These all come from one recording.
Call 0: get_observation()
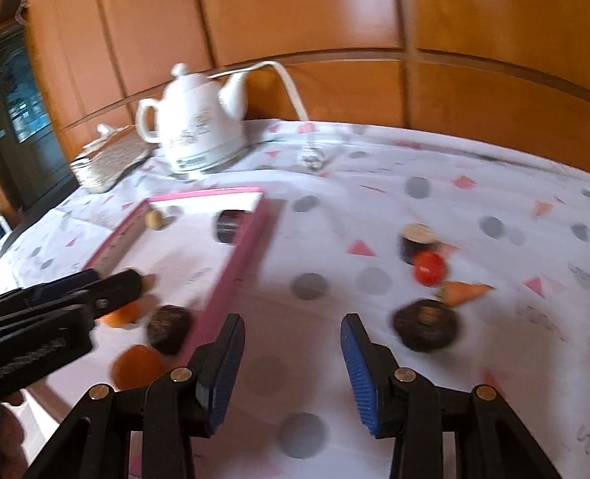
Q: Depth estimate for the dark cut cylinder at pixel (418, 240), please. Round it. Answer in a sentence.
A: From where the picture was taken, the dark cut cylinder at pixel (418, 240) is about 23 cm away.
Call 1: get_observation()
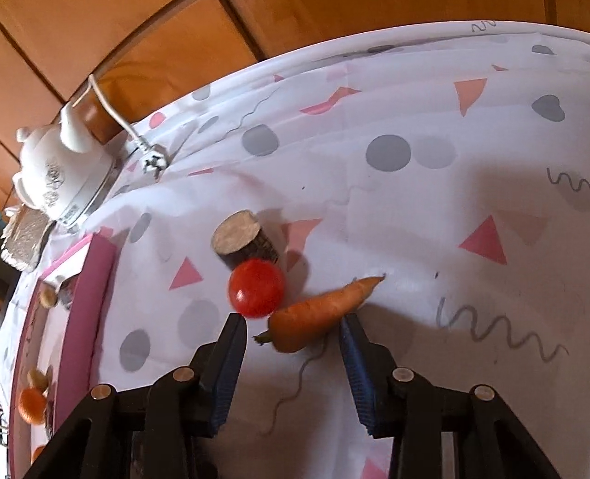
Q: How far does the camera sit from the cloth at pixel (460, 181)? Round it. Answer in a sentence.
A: Measured from the camera, the cloth at pixel (460, 181) is 14 cm away.
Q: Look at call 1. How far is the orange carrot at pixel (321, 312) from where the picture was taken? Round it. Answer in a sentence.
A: From the lens, the orange carrot at pixel (321, 312) is about 12 cm away.
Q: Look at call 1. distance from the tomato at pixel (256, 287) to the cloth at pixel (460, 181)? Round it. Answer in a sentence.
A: The vector from the tomato at pixel (256, 287) to the cloth at pixel (460, 181) has a length of 13 cm.
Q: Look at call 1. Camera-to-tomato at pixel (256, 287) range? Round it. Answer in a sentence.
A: Along the camera's viewing axis, the tomato at pixel (256, 287) is 13 cm out.
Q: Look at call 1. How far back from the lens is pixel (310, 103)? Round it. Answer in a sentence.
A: The range from the camera to pixel (310, 103) is 23 cm.
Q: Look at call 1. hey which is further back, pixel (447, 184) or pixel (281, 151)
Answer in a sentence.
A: Of pixel (447, 184) and pixel (281, 151), the camera is farther from pixel (281, 151).
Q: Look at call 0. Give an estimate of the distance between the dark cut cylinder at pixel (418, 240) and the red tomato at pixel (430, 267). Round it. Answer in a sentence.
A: As the crow flies, the dark cut cylinder at pixel (418, 240) to the red tomato at pixel (430, 267) is 3 cm.
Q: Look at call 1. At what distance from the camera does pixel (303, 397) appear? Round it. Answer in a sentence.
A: From the lens, pixel (303, 397) is about 11 cm away.
